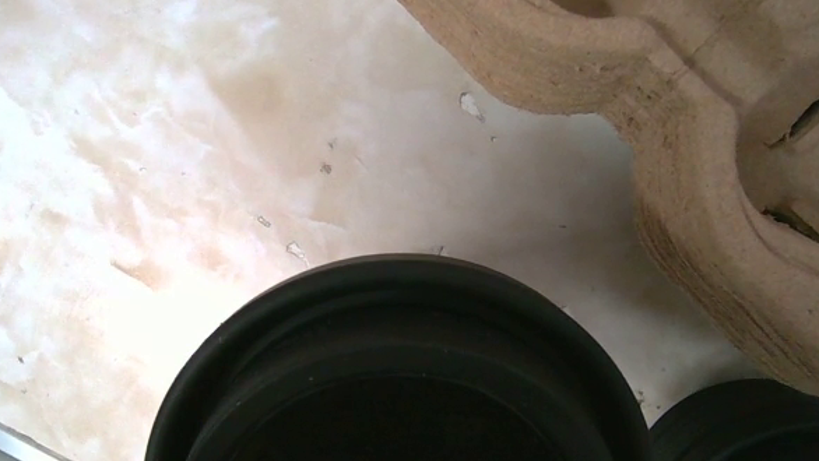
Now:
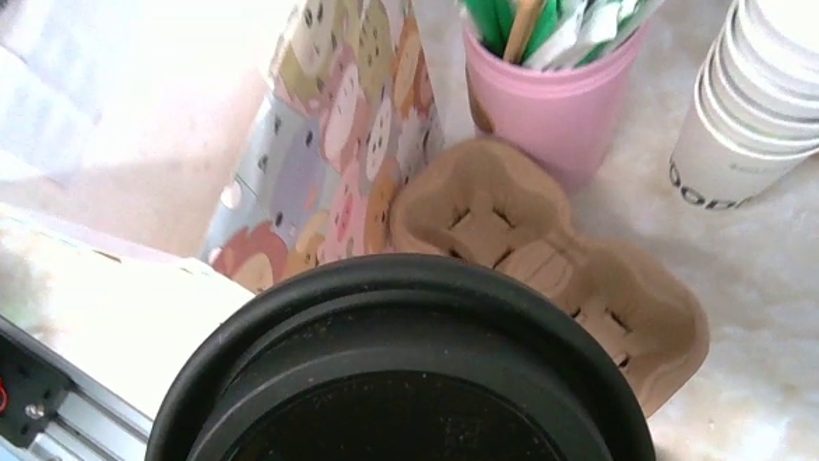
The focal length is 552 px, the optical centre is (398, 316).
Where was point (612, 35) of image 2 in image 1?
out of view
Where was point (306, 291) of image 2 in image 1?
moved
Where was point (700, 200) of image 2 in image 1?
out of view
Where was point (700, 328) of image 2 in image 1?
out of view
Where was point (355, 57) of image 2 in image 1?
out of view
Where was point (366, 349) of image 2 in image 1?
moved
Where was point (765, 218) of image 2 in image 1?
out of view
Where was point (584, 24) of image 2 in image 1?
out of view
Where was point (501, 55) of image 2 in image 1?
out of view
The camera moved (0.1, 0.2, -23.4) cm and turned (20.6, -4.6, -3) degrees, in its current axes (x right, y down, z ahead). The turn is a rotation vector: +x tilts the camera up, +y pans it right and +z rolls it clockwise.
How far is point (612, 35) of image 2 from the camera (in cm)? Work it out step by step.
Match in image 1: out of view, so can't triangulate
Depth by eye ≈ 23.6 cm
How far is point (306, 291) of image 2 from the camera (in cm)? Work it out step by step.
Match in image 1: it moved, so can't triangulate
Depth by eye ≈ 8.7 cm
